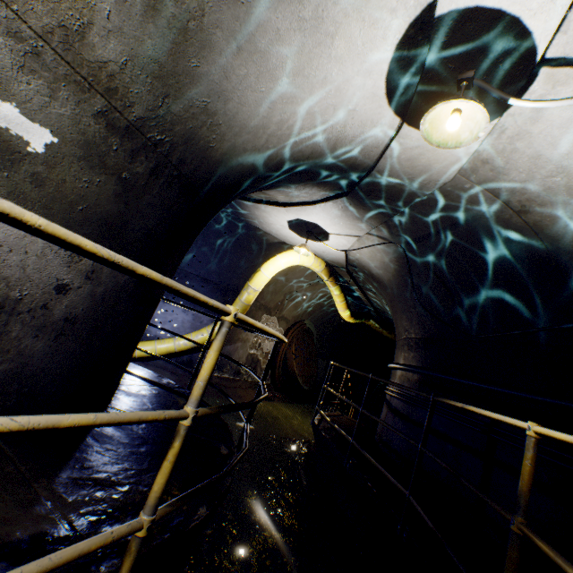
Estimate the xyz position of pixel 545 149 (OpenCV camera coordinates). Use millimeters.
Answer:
(2407, -1276, 2660)

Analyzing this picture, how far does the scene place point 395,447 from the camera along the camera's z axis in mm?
5164

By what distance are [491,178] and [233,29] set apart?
10.0ft

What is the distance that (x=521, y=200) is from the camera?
318cm

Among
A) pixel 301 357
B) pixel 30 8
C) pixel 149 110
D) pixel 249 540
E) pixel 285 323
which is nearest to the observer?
pixel 30 8

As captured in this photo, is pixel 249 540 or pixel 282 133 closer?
pixel 282 133

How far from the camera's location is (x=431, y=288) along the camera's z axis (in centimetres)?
513

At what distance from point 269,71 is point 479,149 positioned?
236 cm

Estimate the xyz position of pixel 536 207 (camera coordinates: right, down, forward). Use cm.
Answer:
(270, -85, 309)

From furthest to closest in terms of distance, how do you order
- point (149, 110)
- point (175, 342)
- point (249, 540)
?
1. point (175, 342)
2. point (249, 540)
3. point (149, 110)

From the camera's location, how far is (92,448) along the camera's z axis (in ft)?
6.86

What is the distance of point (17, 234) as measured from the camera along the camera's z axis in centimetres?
173

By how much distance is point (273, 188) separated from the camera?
4.53 metres

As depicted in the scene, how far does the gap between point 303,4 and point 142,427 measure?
3.74 meters

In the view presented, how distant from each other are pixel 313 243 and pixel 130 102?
535cm

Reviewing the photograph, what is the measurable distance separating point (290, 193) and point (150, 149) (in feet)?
10.5

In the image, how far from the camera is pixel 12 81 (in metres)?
1.54

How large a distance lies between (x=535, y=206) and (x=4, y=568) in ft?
15.4

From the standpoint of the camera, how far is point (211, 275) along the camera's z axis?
8.45 meters

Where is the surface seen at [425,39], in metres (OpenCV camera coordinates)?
(1.13, -2.00, 2.33)

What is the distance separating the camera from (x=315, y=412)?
19.5 ft

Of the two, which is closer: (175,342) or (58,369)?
(58,369)

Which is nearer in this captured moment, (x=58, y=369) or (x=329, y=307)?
(x=58, y=369)
